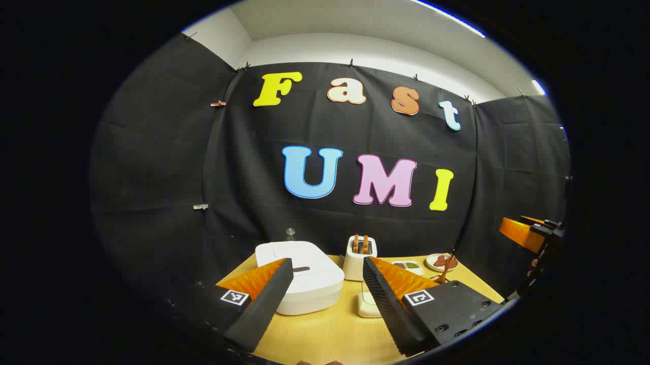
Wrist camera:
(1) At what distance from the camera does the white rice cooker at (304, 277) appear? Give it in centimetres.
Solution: Depth: 34 centimetres.
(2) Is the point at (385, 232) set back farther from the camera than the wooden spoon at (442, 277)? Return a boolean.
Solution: True
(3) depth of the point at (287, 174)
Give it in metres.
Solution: It's 0.85 metres away.
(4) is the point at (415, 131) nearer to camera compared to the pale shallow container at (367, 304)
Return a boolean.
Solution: False
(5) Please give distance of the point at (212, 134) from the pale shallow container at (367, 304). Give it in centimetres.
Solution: That's roughly 121 centimetres.
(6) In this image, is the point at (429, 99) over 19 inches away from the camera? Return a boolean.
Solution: True
